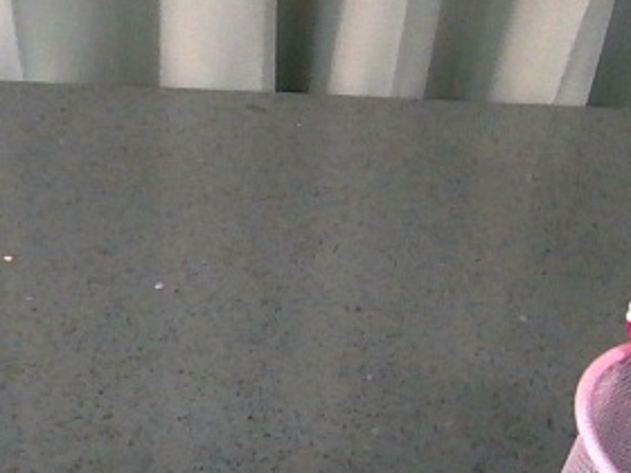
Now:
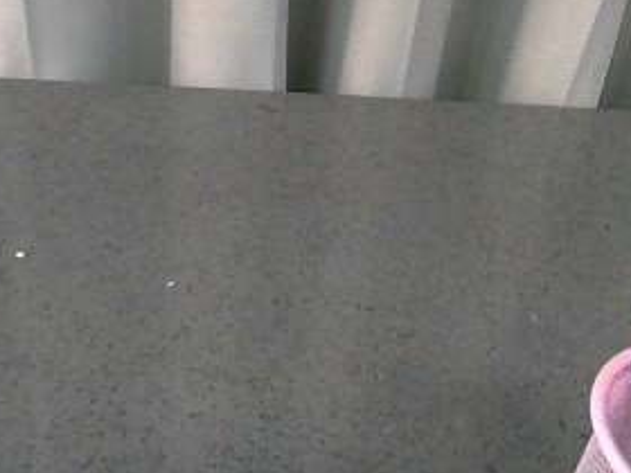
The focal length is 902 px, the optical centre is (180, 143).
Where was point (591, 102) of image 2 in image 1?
[580, 100]
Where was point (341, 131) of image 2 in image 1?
[330, 131]
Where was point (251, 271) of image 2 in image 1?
[239, 272]
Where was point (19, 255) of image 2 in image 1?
[6, 258]
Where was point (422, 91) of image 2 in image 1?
[412, 89]
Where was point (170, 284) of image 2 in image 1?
[158, 286]
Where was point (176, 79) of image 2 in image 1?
[165, 80]
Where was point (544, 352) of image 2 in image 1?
[532, 351]
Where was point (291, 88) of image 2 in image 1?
[280, 88]
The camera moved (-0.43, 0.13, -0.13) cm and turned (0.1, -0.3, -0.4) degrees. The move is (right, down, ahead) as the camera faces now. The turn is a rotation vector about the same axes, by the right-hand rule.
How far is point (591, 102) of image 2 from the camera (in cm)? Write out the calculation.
Same point in image 1: (580, 100)
Lens distortion: small
Without the rotation = (580, 100) rotated by (-0.1, 0.3, 0.4) degrees = (586, 104)
Shift in x = 586 - 591 = -5 px, too small to triangulate
Depth ≈ 67.9 cm
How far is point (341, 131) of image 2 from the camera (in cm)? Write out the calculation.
Same point in image 1: (330, 131)
Lens distortion: small
Without the rotation = (330, 131) rotated by (-0.1, 0.3, 0.4) degrees = (335, 134)
Shift in x = 335 - 341 = -6 px, too small to triangulate
Depth ≈ 63.4 cm
